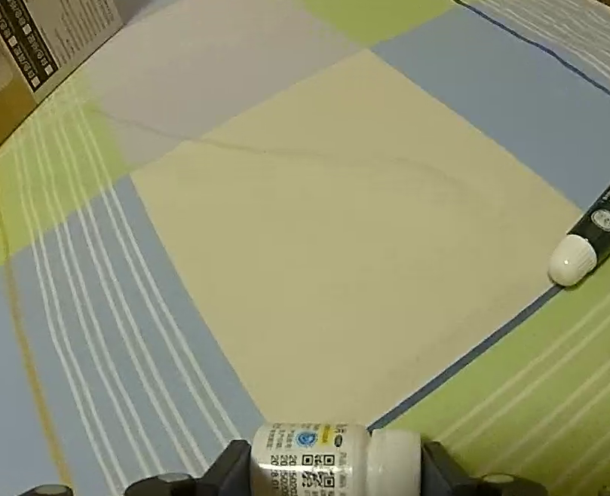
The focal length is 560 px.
1. need distance the spot at pixel x=211, y=68 to the pill bottle near x=334, y=469
Roughly is fine. Reply in plain English.
About 254 millimeters apart.
2. need distance the spot at pixel x=99, y=17 to the spot at pixel x=478, y=179
Roughly is fine. Reply in plain English.
About 295 millimeters apart.
3. need distance the spot at pixel x=196, y=178 to the spot at pixel x=38, y=331
Roughly is fine. Reply in plain English.
About 101 millimeters apart.
4. need distance the spot at pixel x=122, y=421 to the spot at pixel x=474, y=33
Roughly is fine. Reply in plain English.
About 270 millimeters apart.
5. Estimate the camera's range to the pill bottle near x=334, y=469. Roughly is fine. Reply in plain English.
Depth: 135 millimeters.
